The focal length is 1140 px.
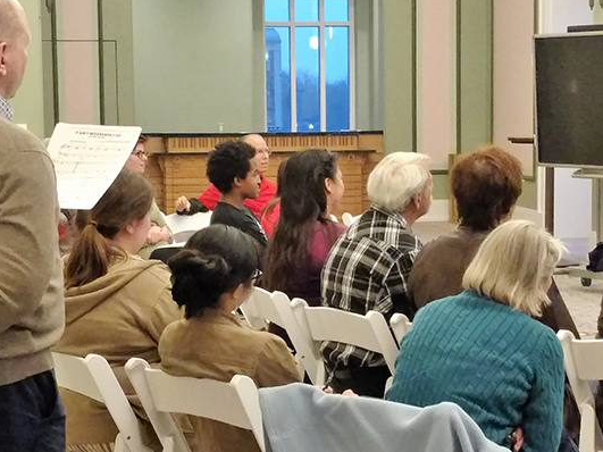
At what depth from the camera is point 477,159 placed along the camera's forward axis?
3.18 metres

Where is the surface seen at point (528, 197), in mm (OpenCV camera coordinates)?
(2273, -290, 11408)

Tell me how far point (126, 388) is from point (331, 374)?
68cm

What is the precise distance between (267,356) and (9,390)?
65 cm

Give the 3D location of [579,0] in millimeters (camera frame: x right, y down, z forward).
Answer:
(2580, -2090, 10587)

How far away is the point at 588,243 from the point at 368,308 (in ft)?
23.9

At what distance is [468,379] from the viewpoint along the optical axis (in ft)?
7.70

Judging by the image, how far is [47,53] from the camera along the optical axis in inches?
474

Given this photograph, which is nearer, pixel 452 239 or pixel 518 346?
pixel 518 346

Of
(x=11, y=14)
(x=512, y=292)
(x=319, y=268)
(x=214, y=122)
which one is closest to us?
(x=11, y=14)

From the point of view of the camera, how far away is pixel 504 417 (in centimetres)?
236

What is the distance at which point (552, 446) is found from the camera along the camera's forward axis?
94.7 inches

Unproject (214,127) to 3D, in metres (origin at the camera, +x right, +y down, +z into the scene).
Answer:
(-1.27, -1.42, 16.66)

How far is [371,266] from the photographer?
10.9 feet

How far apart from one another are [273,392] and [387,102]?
11.0 metres

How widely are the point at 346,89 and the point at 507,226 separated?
50.3ft

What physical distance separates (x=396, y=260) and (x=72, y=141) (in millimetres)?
991

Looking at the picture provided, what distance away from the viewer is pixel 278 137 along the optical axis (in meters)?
13.3

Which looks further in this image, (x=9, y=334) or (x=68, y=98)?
(x=68, y=98)

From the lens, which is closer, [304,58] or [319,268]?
[319,268]

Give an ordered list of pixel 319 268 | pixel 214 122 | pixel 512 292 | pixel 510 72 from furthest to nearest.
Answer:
pixel 214 122, pixel 510 72, pixel 319 268, pixel 512 292

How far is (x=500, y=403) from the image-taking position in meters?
2.35

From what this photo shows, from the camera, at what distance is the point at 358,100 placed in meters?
17.6
